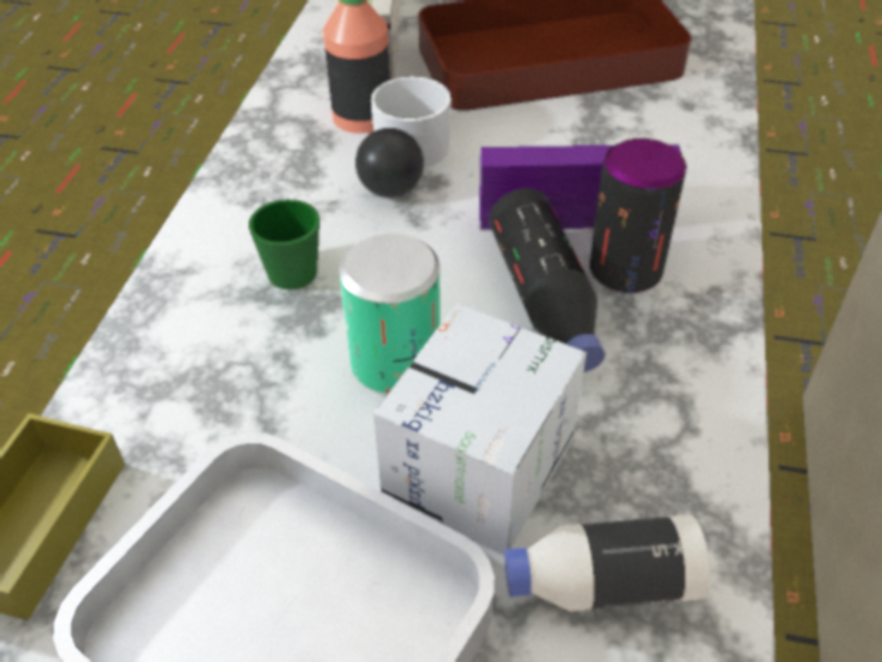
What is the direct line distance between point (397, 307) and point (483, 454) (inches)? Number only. 5.5
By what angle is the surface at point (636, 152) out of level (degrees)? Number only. 0
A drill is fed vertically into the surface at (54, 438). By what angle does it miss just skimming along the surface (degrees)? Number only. 1
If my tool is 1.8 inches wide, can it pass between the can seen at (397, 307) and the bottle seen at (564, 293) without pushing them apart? yes
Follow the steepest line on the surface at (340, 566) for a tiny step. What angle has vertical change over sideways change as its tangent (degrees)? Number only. 0
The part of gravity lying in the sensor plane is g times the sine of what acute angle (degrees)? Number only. 44
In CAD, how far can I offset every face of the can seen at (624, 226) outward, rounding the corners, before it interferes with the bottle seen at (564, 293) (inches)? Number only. 0.7
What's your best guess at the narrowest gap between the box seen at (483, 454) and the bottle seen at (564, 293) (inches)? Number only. 1.7
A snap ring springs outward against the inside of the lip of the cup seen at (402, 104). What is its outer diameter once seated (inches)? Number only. 2.9
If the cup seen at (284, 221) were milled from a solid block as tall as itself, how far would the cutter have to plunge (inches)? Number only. 2.2
